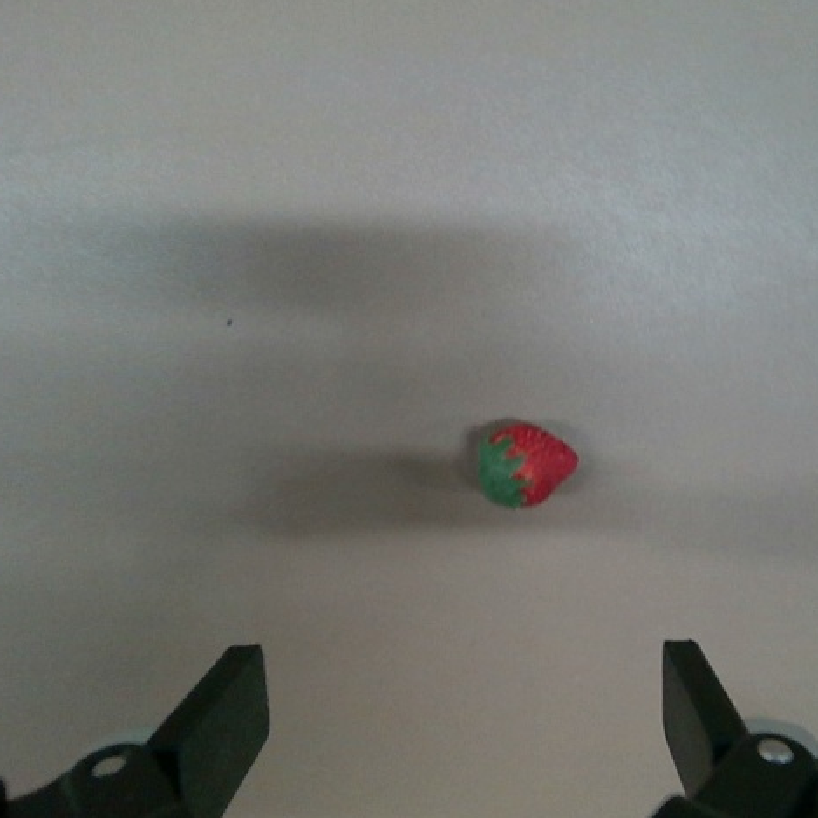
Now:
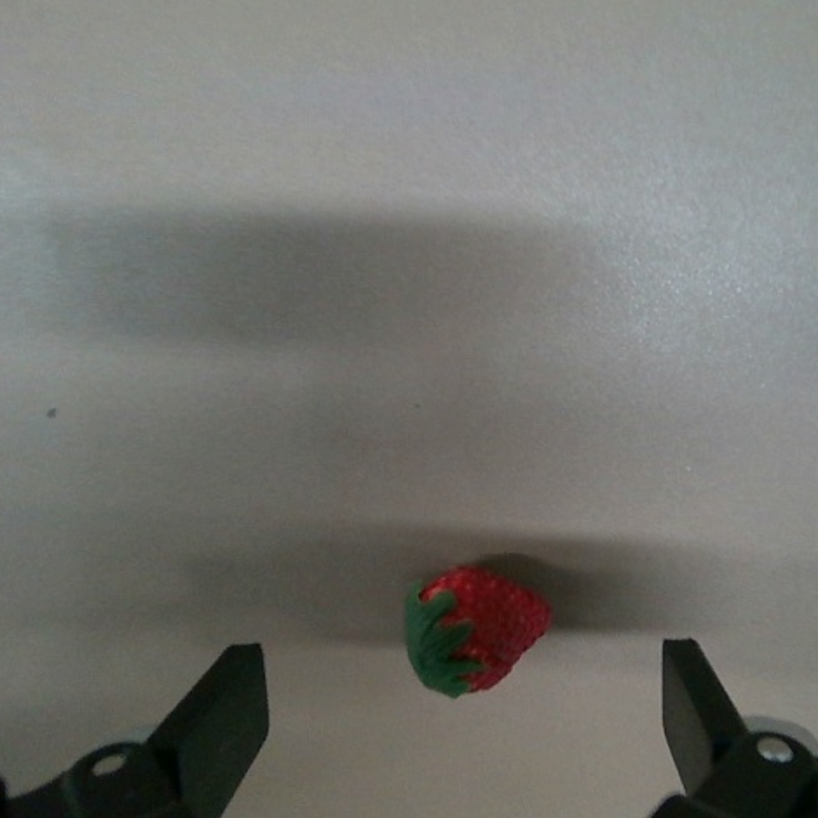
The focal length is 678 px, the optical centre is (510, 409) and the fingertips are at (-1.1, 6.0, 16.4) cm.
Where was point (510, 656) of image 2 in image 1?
[552, 480]
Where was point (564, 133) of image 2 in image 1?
[552, 138]
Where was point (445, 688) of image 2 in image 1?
[508, 499]
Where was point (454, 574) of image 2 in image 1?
[511, 430]
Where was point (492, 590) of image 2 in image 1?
[539, 438]
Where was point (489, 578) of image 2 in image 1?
[536, 429]
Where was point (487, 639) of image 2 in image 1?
[536, 468]
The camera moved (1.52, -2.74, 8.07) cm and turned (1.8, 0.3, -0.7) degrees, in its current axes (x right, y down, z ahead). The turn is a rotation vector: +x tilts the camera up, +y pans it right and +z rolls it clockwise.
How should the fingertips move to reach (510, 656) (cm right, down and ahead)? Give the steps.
Match in image 1: (552, 480)
Lens distortion: small
Without the rotation = (552, 480) rotated by (-1.8, -0.3, 0.7) degrees = (548, 502)
Disparity in y = 502 - 656 = -154 px
Pixels from centre = 502 - 409 = 93 px
Depth = (focal length · move down - pixels from centre · move ahead) / disparity = (678 · (-2.74) - 93 · 8.07) / (-154) = (-1857.72 - 750.51) / (-154) = -2608.23 / (-154) = 16.9 cm
Right of the camera = (x - centre x) · depth / focal length = (510 - 510) · 16.9 / 678 = 0.0 cm
Down from the camera = (y - centre y) · depth / focal length = (656 - 409) · 16.9 / 678 = 6.2 cm
From the fingertips = (right, down, depth) - fingertips = (0.0, 6.2, 16.9) - (-1.1, 6.0, 16.4) = (1.1, 0.2, 0.5) cm
Between the fingers? yes
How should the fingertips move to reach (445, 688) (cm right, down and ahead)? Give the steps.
Match in image 1: (508, 499)
Lens distortion: small
Without the rotation = (508, 499) rotated by (-1.8, -0.3, 0.7) degrees = (503, 521)
Disparity in y = 521 - 688 = -167 px
Pixels from centre = 521 - 409 = 112 px
Depth = (focal length · move down - pixels from centre · move ahead) / disparity = (678 · (-2.74) - 112 · 8.07) / (-167) = (-1857.72 - 903.84) / (-167) = -2761.56 / (-167) = 16.5 cm
Right of the camera = (x - centre x) · depth / focal length = (445 - 510) · 16.5 / 678 = -1.6 cm
Down from the camera = (y - centre y) · depth / focal length = (688 - 409) · 16.5 / 678 = 6.8 cm
From the fingertips = (right, down, depth) - fingertips = (-1.6, 6.8, 16.5) - (-1.1, 6.0, 16.4) = (-0.5, 0.8, 0.1) cm
Between the fingers? yes
